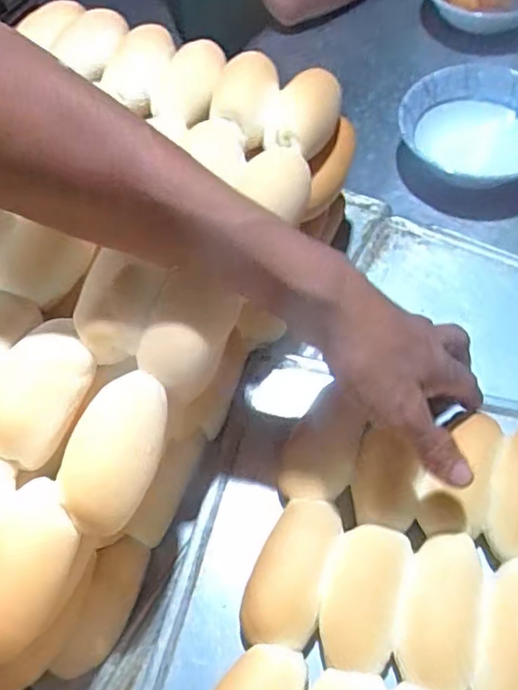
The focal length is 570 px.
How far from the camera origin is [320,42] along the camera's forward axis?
0.64m

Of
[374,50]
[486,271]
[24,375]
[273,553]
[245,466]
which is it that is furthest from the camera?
[374,50]

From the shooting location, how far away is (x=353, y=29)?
0.65 meters

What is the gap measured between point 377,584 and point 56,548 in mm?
185

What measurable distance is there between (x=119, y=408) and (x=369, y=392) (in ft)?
0.43

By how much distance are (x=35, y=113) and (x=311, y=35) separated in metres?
0.49

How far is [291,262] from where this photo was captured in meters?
0.27

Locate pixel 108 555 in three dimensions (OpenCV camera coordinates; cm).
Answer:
(-9.4, 13.2, 35.7)

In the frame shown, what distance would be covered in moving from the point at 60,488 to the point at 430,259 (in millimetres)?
336

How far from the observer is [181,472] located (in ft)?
1.29

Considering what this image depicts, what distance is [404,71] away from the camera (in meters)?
0.61

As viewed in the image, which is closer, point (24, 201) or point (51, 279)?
point (24, 201)

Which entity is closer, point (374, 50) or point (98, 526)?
point (98, 526)

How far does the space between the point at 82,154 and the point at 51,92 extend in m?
0.03

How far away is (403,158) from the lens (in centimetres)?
55.2

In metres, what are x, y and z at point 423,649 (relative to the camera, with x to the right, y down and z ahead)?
(0.094, 0.175, 0.318)

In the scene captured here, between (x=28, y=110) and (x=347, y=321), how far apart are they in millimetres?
166

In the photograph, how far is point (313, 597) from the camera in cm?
33.0

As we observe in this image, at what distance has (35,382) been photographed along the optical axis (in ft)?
1.02

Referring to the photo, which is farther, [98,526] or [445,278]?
[445,278]

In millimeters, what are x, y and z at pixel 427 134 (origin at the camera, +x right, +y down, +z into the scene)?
(156, -194, 536)

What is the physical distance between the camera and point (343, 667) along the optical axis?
320mm

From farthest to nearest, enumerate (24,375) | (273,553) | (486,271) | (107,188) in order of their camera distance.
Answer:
1. (486,271)
2. (273,553)
3. (24,375)
4. (107,188)
